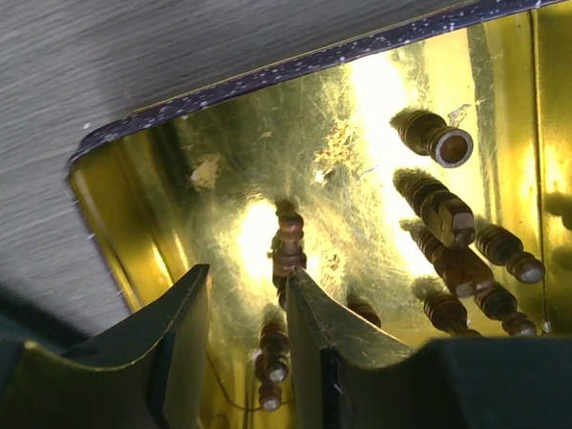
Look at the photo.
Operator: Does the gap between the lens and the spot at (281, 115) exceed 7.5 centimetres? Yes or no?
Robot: Yes.
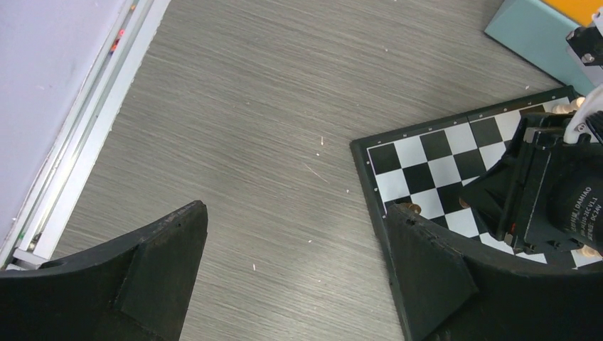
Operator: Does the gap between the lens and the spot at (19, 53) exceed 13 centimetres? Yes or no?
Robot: Yes.
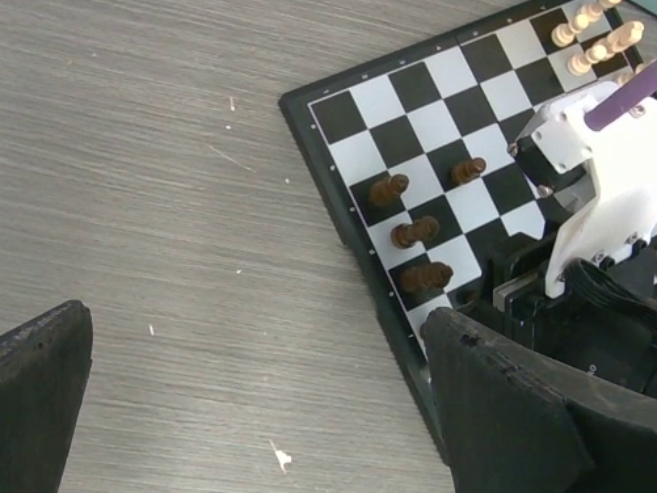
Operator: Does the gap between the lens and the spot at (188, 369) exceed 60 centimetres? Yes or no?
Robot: No.
